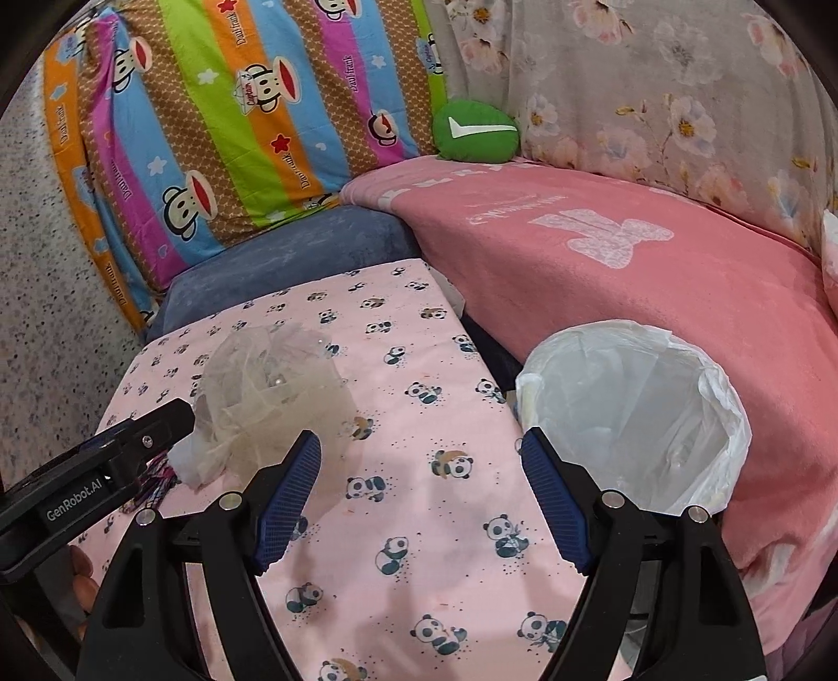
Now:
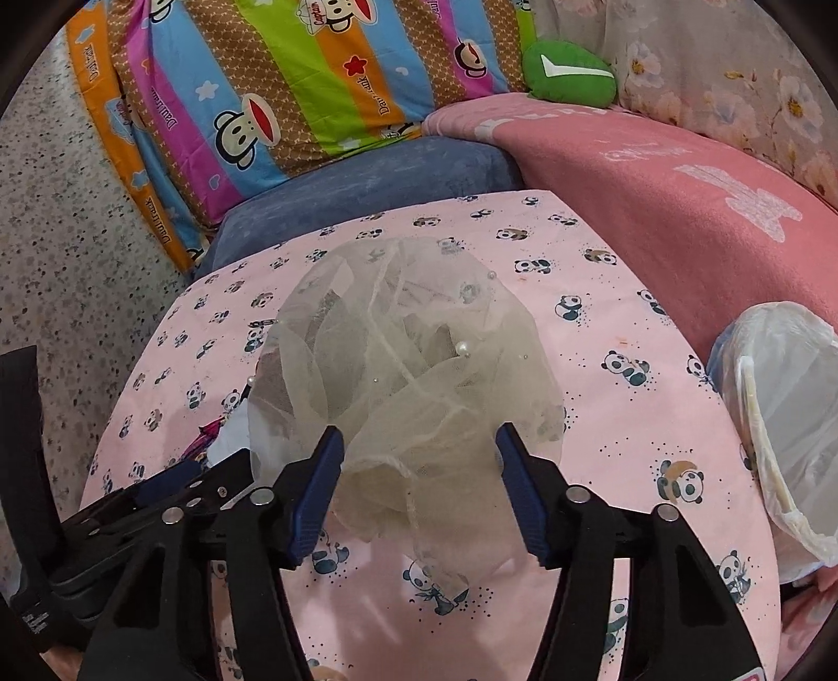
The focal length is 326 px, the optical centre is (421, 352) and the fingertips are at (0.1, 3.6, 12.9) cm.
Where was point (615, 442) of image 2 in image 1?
[403, 439]
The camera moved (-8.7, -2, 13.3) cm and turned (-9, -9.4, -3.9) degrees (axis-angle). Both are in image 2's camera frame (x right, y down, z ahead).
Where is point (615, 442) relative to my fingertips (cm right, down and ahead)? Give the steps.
Same point in image 1: (403, 439)
Lens distortion: too large to triangulate
Depth: about 16.3 cm
Right of the camera: about 11.5 cm
Down from the camera: about 5.4 cm
Offset = (right, down, depth) - fingertips = (11.5, 5.4, 16.3) - (0.1, 3.6, 12.9) = (11.4, 1.8, 3.4) cm
Between the fingers? no
